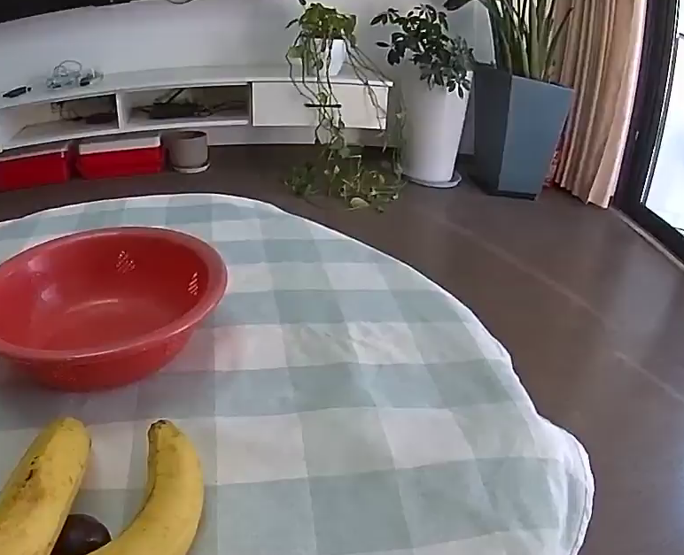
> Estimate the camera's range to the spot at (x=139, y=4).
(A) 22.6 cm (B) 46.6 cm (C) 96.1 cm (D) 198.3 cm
D
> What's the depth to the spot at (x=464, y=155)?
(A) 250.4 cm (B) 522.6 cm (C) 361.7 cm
A
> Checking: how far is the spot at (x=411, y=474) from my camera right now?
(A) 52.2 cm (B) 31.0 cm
B
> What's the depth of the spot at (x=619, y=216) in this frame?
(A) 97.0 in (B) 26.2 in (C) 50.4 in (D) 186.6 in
A
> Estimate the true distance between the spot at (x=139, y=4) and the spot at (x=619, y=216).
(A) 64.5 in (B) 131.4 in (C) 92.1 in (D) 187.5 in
C
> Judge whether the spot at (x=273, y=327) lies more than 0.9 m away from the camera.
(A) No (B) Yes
A
